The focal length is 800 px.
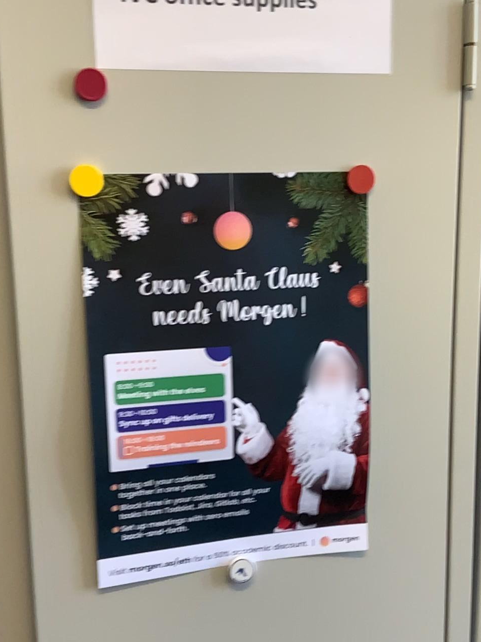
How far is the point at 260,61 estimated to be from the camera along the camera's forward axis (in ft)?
2.59

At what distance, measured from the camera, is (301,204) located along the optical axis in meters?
0.82

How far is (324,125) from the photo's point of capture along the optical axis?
32.2 inches

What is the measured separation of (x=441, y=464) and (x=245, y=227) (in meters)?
0.36

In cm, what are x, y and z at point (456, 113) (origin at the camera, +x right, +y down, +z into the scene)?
(23, -22, 85)

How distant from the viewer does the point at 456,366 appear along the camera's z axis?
90 centimetres

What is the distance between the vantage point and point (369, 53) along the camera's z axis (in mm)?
814

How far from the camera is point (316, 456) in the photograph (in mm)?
862

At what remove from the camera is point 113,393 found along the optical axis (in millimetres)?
798

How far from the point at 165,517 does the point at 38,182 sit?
1.19ft

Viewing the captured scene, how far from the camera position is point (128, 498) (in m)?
0.83

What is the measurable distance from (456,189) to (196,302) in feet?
1.02

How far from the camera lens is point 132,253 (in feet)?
2.59

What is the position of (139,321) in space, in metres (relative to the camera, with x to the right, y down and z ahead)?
(-0.10, 0.00, 0.80)

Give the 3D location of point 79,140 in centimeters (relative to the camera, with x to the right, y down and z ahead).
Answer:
(-15, -17, 77)

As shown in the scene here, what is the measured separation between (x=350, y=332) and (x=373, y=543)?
9.9 inches
